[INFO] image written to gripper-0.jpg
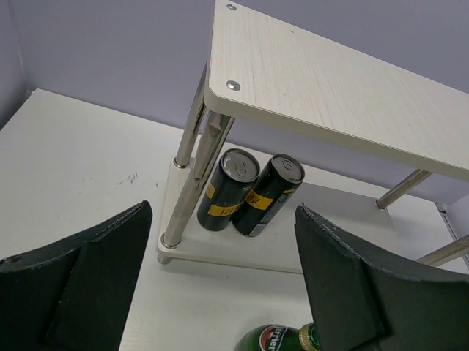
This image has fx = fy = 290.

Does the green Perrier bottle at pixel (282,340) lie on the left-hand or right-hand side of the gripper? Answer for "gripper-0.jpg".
right

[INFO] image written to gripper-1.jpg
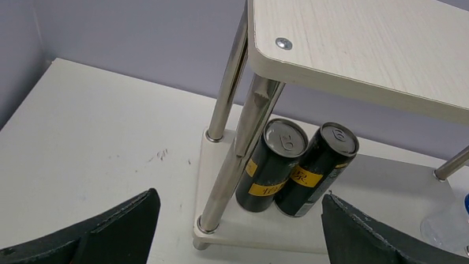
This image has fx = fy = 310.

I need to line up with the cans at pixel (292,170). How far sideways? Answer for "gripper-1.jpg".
right: 5.3 cm

